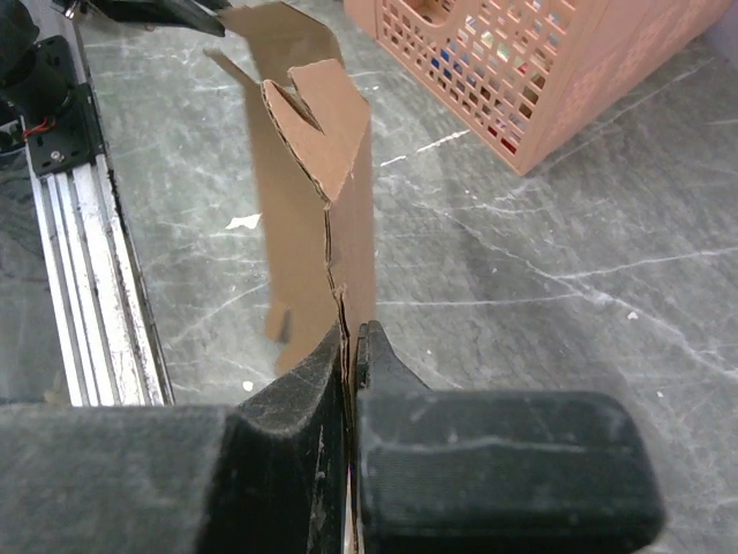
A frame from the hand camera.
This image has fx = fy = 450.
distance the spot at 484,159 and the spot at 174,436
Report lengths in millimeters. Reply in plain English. Around 511 millimetres, point to point.
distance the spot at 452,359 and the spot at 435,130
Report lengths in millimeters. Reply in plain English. Around 260 millimetres, point to point.
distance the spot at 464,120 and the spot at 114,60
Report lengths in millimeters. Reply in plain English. Around 455 millimetres, point to point.
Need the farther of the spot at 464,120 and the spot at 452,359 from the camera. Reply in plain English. The farther one is the spot at 464,120.
